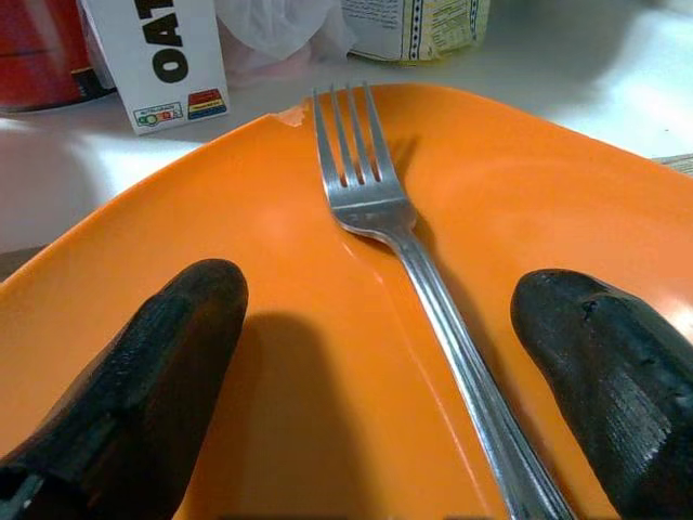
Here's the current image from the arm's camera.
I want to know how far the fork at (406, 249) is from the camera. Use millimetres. 118 millimetres
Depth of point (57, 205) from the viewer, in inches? 6.2 inches
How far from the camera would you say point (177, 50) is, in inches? 7.2 inches
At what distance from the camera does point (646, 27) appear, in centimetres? 22.0 centimetres
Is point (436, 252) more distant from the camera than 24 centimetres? No
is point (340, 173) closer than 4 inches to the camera No
